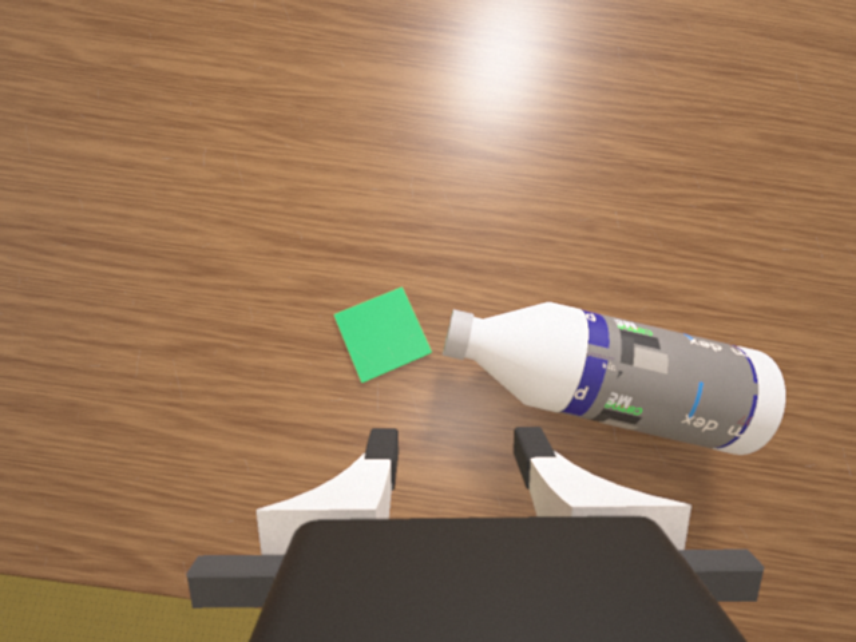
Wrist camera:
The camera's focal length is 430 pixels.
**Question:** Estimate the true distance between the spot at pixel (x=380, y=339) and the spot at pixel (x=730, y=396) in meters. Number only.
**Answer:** 0.213

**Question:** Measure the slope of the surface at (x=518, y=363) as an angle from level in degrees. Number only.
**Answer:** 43

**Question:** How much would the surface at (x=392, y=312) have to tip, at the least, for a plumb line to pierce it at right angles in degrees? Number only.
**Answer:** 0

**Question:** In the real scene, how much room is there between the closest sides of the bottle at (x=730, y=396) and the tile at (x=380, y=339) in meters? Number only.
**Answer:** 0.017

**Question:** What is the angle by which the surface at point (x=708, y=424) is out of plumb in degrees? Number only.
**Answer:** 44

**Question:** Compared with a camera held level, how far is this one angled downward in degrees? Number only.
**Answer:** 74

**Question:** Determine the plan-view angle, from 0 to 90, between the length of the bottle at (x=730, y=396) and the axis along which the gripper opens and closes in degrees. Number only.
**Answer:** 13

